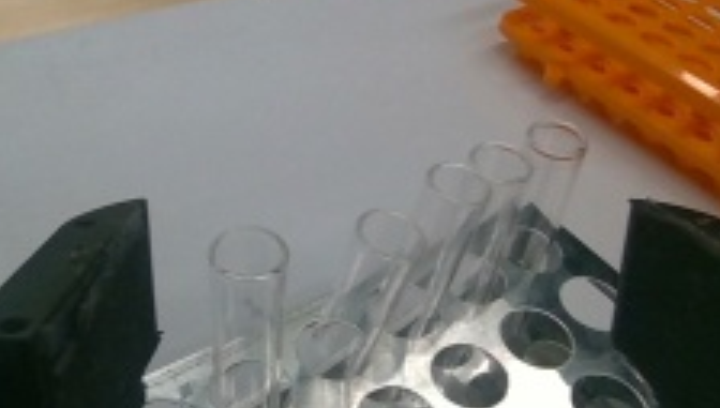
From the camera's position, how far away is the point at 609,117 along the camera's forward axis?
1.283 ft

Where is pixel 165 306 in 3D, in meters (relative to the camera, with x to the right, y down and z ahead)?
(-0.073, 0.038, 0.254)

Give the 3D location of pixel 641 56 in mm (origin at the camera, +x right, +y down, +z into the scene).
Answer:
(138, -73, 357)

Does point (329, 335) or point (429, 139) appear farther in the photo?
point (429, 139)

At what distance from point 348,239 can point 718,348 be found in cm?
21.7

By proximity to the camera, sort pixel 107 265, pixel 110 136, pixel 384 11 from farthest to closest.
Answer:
pixel 384 11
pixel 110 136
pixel 107 265

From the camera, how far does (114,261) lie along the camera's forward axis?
8.3 centimetres

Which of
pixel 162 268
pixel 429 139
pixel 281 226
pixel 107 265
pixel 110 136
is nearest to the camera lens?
pixel 107 265

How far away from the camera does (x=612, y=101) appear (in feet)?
1.241

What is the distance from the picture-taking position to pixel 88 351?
0.246ft

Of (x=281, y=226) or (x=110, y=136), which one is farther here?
(x=110, y=136)

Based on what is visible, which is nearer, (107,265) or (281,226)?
(107,265)

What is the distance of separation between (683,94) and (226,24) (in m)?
0.244

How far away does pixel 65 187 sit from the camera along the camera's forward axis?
0.948 ft

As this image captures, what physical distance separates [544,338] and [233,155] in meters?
0.186

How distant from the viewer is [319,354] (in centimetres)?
16.3

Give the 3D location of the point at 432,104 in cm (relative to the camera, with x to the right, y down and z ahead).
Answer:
(3.8, -5.3, 37.9)

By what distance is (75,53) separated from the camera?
35.9cm

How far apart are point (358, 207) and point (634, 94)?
0.557 ft

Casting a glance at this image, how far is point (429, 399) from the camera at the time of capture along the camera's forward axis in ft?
0.525

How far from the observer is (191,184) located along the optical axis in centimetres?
30.3

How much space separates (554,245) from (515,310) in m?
0.030

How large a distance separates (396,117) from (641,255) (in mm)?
271
